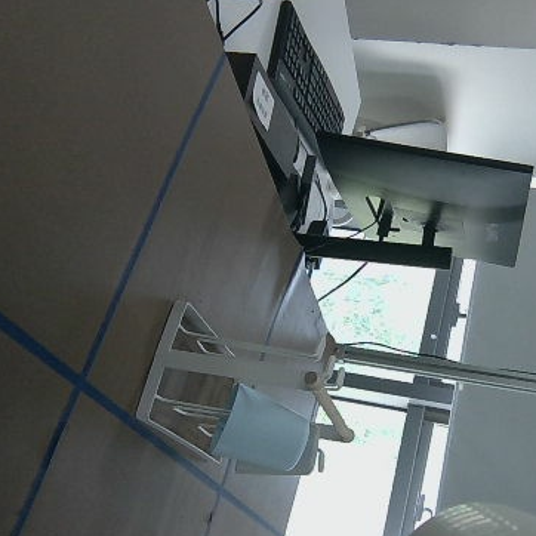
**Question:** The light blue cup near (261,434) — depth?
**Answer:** Maybe 26.3 in.

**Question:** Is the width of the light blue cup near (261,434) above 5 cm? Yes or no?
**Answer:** Yes

